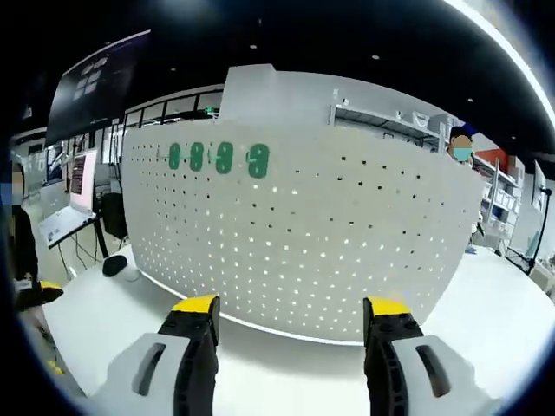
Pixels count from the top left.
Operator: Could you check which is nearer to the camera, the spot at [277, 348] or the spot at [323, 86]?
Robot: The spot at [277, 348]
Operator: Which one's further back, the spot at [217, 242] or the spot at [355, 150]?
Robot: The spot at [217, 242]
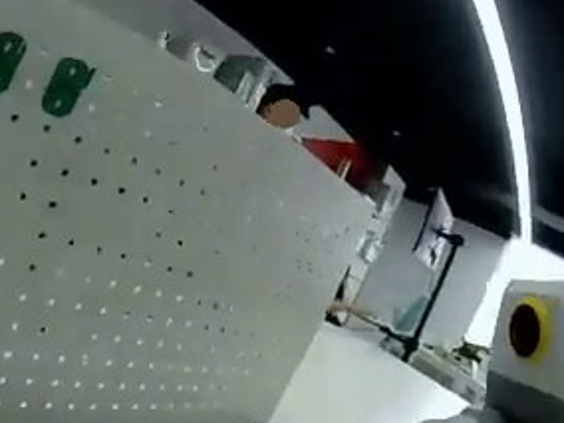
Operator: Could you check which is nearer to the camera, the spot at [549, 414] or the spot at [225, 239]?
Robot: The spot at [549, 414]
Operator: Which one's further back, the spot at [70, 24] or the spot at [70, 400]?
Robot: The spot at [70, 400]
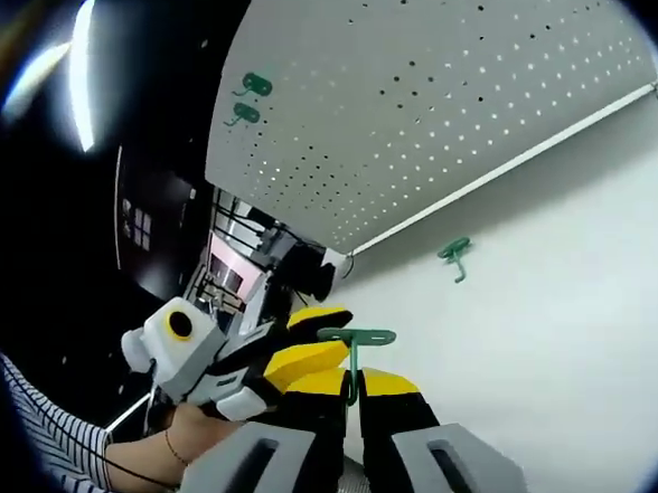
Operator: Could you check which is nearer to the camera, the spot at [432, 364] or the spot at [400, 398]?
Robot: The spot at [400, 398]
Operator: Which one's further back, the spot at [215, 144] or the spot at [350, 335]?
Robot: The spot at [215, 144]
